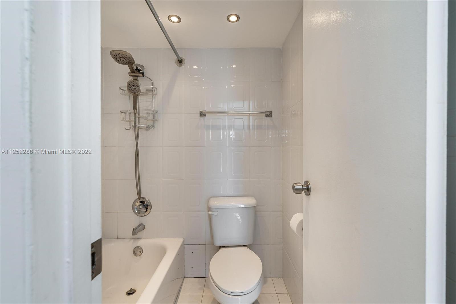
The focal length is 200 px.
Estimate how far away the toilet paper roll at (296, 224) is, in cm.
111.2
